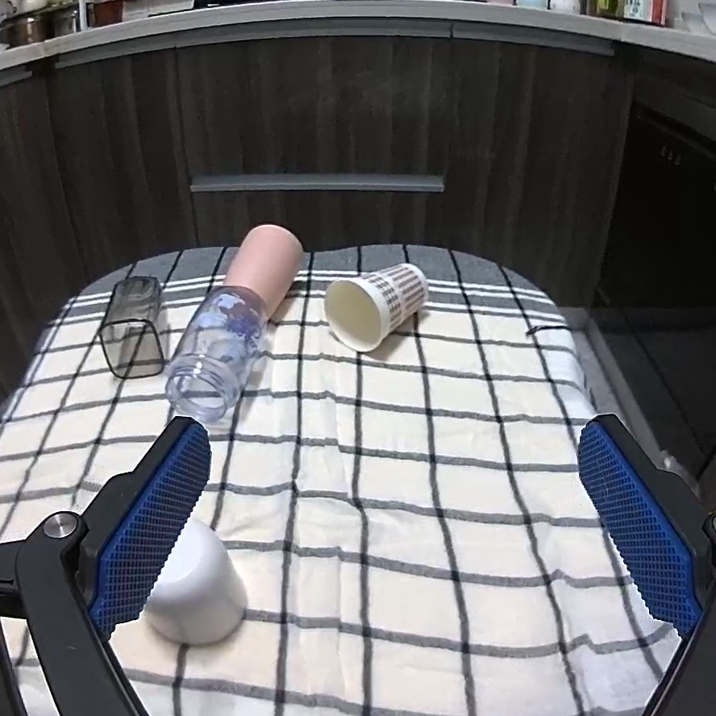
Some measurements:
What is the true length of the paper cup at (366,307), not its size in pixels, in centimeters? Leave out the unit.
10.3
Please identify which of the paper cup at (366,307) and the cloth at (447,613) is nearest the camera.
cloth
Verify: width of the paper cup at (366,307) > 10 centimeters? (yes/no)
No.
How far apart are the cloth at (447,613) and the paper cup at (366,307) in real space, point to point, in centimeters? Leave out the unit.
27.2
